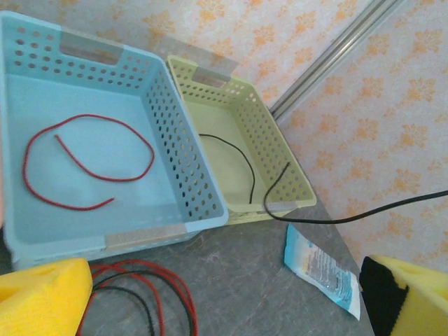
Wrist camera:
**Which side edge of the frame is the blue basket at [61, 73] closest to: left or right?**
Left

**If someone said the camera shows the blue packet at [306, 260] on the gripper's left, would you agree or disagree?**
Disagree

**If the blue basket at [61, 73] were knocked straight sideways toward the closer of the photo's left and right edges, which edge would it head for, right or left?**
Left

